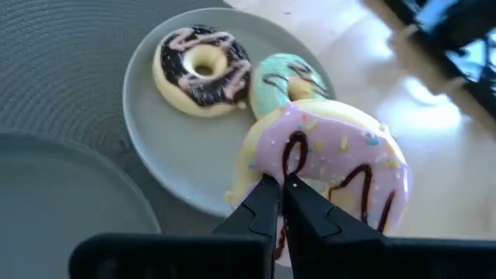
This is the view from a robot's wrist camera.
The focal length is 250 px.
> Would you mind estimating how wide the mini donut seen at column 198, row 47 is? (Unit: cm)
7.9 centimetres
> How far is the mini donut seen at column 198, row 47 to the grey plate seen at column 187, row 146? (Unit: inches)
3.2 inches
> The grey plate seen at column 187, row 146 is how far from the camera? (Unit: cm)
20.6 centimetres
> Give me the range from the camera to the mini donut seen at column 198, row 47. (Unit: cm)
20.8 centimetres
